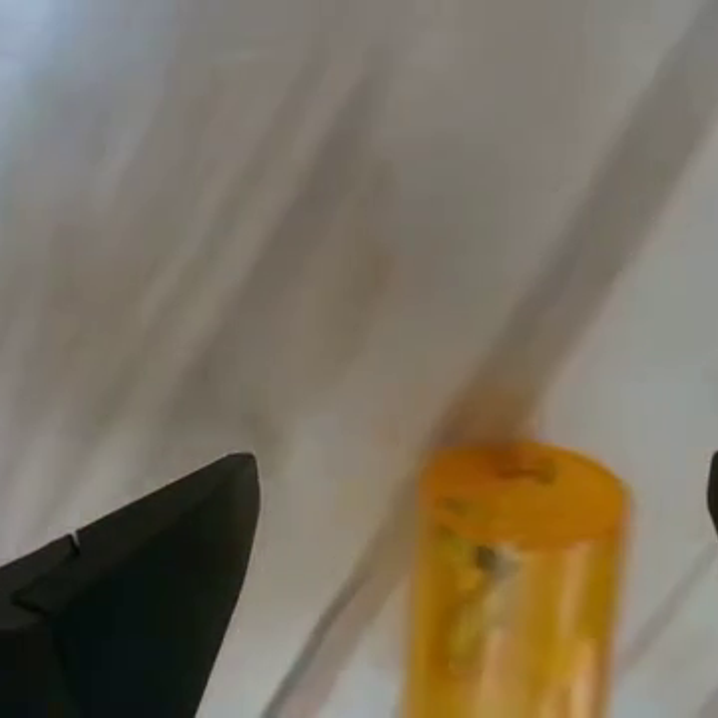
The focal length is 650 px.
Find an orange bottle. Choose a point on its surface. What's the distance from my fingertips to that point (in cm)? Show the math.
Where the fingertips would meet: pixel (494, 477), depth ≈ 11.0 cm
Orange bottle: pixel (521, 505), depth ≈ 12.4 cm
Ahead = object depth - fingertip depth = 12.4 - 11.0 = 1.4 cm
Right of the fingertips ≈ 0.6 cm
Down from the fingertips ≈ 0.8 cm
Total distance = √(ahead² + right² + down²) = √(1.4² + 0.6² + 0.8²) = 1.7 cm
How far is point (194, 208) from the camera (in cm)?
11.4
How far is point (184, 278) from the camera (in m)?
0.118
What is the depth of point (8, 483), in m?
0.124
